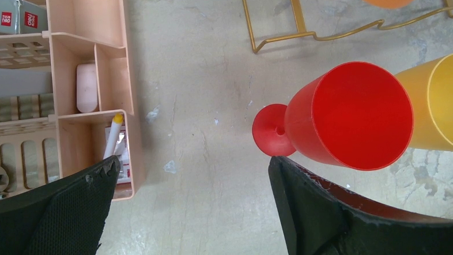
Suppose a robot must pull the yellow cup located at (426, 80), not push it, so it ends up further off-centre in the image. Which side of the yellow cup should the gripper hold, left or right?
right
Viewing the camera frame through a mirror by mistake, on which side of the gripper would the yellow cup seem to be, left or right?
left
